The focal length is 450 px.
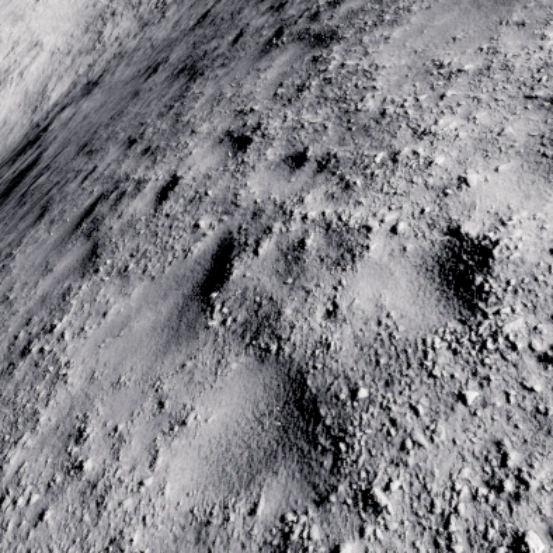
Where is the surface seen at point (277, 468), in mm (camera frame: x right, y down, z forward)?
(5, 927, 2053)

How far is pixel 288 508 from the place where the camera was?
187cm

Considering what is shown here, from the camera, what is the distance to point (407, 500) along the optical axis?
1636 millimetres

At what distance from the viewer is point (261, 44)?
8.28 metres

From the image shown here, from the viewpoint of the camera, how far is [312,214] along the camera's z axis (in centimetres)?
348

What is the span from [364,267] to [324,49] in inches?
172

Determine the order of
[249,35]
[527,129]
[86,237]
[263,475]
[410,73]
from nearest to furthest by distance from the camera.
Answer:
1. [263,475]
2. [527,129]
3. [410,73]
4. [86,237]
5. [249,35]

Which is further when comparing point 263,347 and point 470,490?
point 263,347

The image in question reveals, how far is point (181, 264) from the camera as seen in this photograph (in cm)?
404

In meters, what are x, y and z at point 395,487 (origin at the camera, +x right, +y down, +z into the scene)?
(0.49, 0.87, 1.70)

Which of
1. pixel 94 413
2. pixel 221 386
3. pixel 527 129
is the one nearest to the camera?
pixel 221 386

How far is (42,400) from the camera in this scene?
364cm

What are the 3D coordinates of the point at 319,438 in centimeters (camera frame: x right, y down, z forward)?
(21, 78, 205)

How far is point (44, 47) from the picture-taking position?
143ft

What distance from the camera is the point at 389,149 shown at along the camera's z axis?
3565mm

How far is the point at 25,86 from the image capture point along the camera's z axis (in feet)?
129

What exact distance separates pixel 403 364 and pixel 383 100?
2.89 meters

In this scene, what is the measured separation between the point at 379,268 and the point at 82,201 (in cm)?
635

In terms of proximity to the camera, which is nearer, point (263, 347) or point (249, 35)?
point (263, 347)

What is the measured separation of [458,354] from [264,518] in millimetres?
1163

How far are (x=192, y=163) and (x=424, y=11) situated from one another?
3.06 meters

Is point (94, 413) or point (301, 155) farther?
point (301, 155)

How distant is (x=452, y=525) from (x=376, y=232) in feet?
6.13
